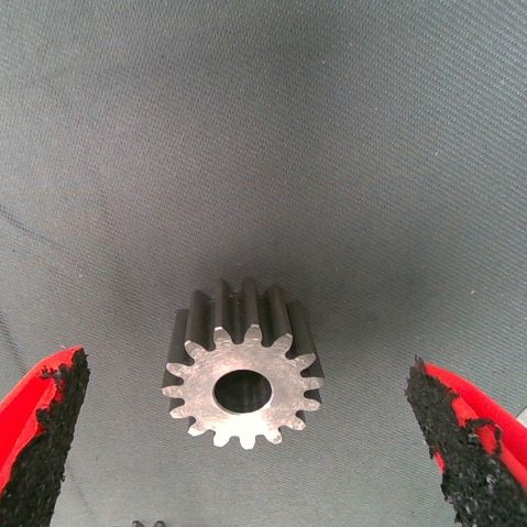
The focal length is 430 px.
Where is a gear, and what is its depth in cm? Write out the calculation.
Location: (244, 375)
Endpoints: (170, 353), (322, 375)
Apparent span = sqrt((322 - 170)^2 + (375 - 353)^2) = 154 px
True span ≈ 4.1 cm
Depth = focal length * true span / apparent span = 430 * 4.1 / 154 = 11.4 cm
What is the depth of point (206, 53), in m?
0.102
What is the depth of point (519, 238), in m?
0.121
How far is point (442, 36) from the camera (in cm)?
10.0
